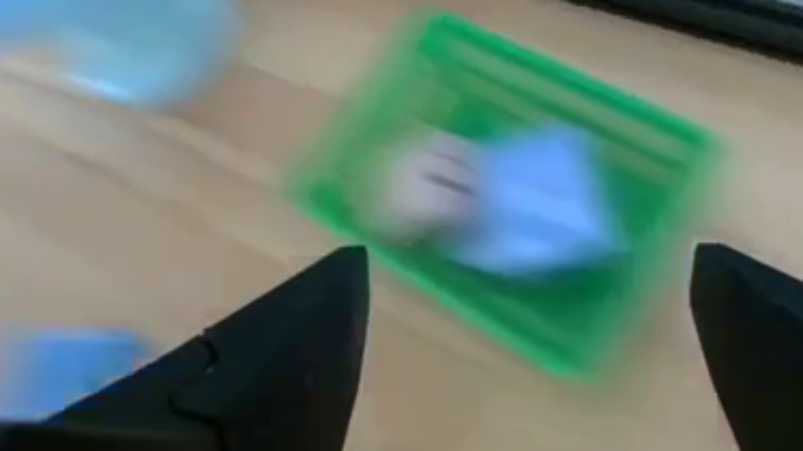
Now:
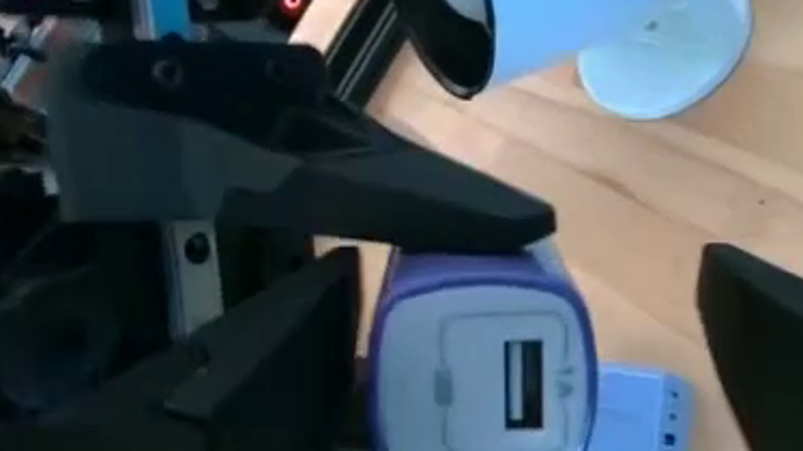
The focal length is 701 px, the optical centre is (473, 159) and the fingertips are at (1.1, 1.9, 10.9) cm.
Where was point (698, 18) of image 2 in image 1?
[168, 15]
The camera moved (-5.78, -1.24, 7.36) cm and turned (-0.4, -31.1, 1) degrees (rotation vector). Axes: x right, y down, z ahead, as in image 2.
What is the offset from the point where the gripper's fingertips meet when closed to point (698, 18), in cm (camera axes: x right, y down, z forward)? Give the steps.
Same point in image 1: (168, 15)
Lens distortion: small
With the camera's turn undone = (168, 15) rotated by (0.4, 31.1, -1) degrees = (564, 23)
Parallax in x = 564 − 698 = -134 px
Pixels from centre = 564 − 473 = 91 px
Depth = (focal length × move right − pixels from centre × move ahead) / parallax = (701 × (-5.78) − 91 × 7.36) / (-134) = (-4051.78 − 669.76) / (-134) = -4721.54 / (-134) = 35.2 cm
Right of the camera = (x − centre x) × depth / focal length = (698 − 473) × 35.2 / 701 = 11.3 cm
Down from the camera = (y − centre y) × depth / focal length = (18 − 159) × 35.2 / 701 = -7.1 cm
Offset = (right, down, depth) − fingertips = (11.3, -7.1, 35.2) − (1.1, 1.9, 10.9) = (10.2, -9.0, 24.3) cm
If I closed now, would that point be between the fingertips? no
